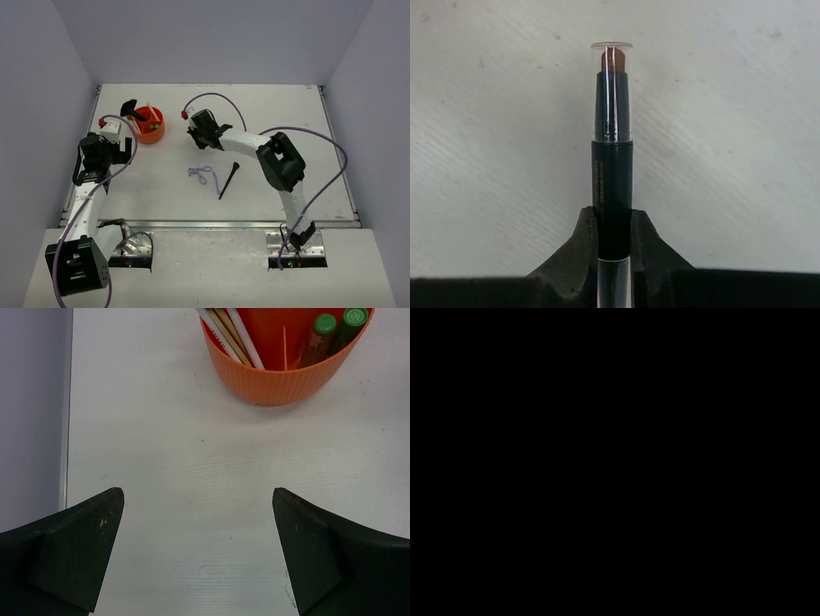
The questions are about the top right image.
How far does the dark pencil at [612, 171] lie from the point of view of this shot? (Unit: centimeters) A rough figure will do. 13 centimeters.
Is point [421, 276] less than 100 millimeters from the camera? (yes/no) No.
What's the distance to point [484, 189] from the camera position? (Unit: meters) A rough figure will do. 0.17 meters.
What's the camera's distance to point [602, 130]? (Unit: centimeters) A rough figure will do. 13 centimeters.
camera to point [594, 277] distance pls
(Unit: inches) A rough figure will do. 4 inches.
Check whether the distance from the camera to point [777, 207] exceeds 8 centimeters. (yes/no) Yes.
